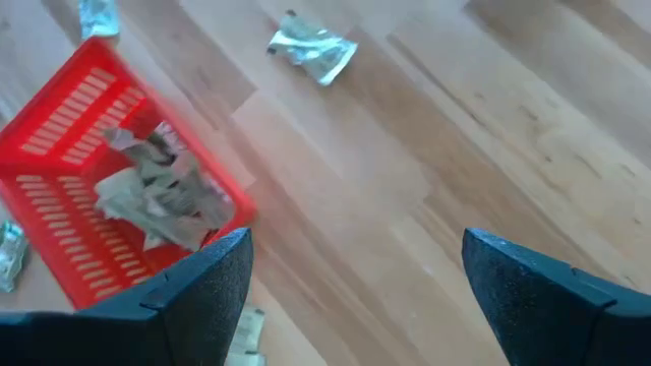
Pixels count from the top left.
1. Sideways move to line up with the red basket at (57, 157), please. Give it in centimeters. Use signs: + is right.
-20.7
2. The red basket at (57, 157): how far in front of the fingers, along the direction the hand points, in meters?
0.133
